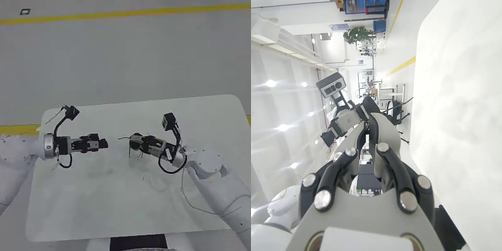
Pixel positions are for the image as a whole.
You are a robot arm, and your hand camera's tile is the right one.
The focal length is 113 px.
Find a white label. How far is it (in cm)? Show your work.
Position in the image: (367, 245)
Opposite edges: (321, 244), (412, 244)
Apparent span = 412 - 321 = 91 px
Actual span ≈ 3.8 cm
Depth = focal length × actual span / apparent span = 113 × 3.8 / 91 = 4.7 cm
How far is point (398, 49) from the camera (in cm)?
310.6
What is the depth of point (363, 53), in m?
6.45
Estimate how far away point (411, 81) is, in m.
2.32
